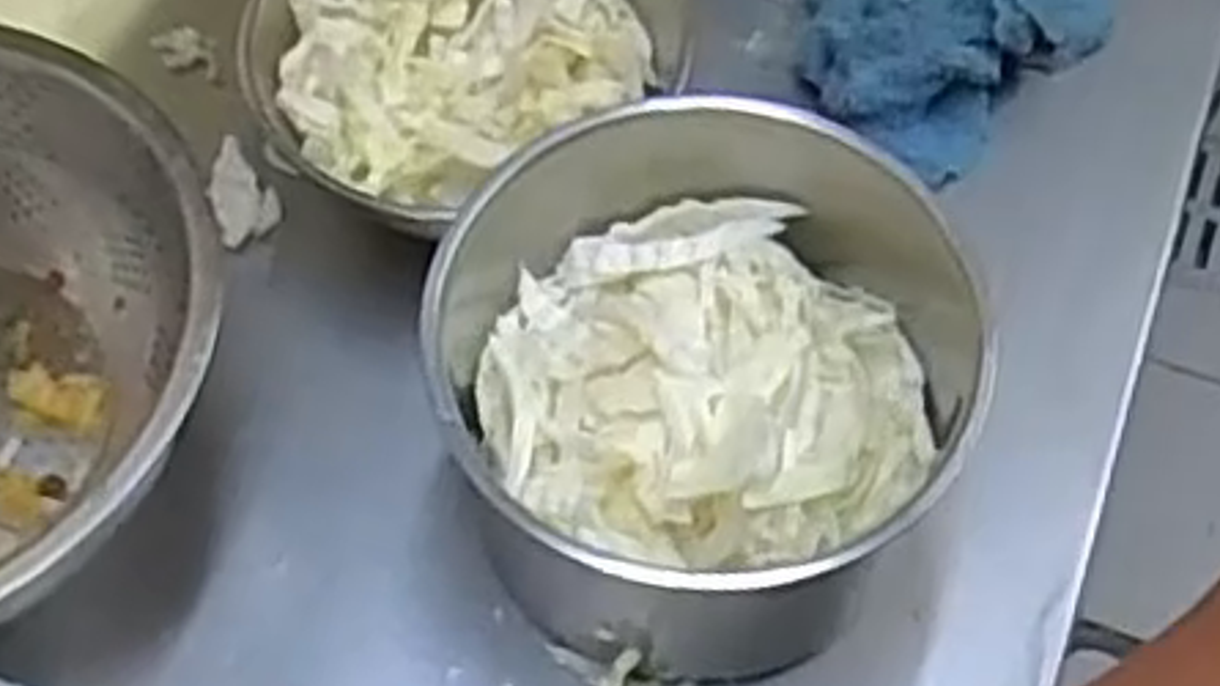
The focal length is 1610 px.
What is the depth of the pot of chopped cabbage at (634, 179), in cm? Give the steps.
Opposite edges: (704, 96), (704, 685)
Real span ~ 20.3 cm
Apparent span = 685 - 96 = 589 px
Distance from the camera = focal length * real span / apparent span = 1610 * 20.3 / 589 = 55.5 cm
